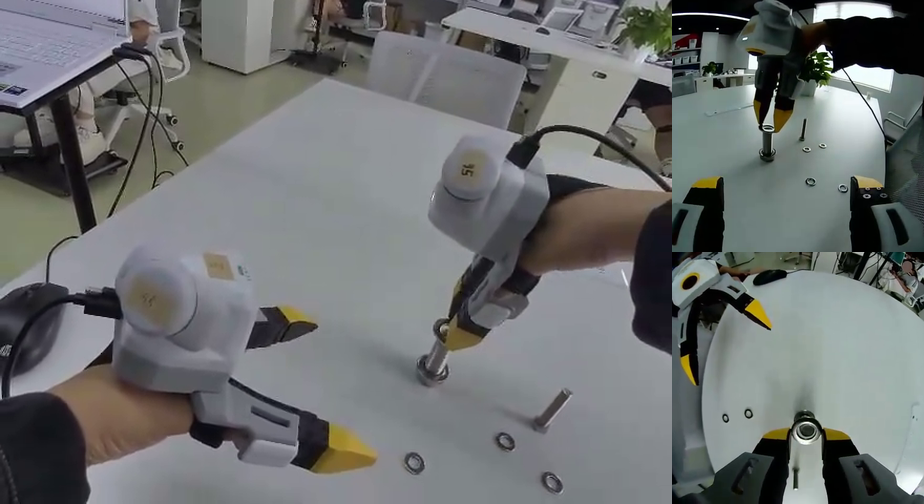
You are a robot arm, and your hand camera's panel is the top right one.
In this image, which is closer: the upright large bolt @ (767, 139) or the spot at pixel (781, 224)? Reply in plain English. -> Of the upright large bolt @ (767, 139) and the spot at pixel (781, 224), nearest the camera position is the spot at pixel (781, 224).
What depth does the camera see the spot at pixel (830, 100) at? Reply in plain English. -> The spot at pixel (830, 100) has a depth from the camera of 90.2 centimetres.
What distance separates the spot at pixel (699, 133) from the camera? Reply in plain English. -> The camera is separated from the spot at pixel (699, 133) by 29.0 centimetres.
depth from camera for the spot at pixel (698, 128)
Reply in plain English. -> From the lens, the spot at pixel (698, 128) is about 31.1 centimetres away.
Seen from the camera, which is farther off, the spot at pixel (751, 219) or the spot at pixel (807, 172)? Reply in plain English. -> Comparing the spot at pixel (751, 219) with the spot at pixel (807, 172), the object at greater depth is the spot at pixel (807, 172).
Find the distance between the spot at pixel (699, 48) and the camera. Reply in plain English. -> The picture puts the spot at pixel (699, 48) at a depth of 299.4 centimetres.
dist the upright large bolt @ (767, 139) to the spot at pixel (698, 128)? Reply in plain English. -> distance from the upright large bolt @ (767, 139) to the spot at pixel (698, 128) is roughly 25.7 centimetres
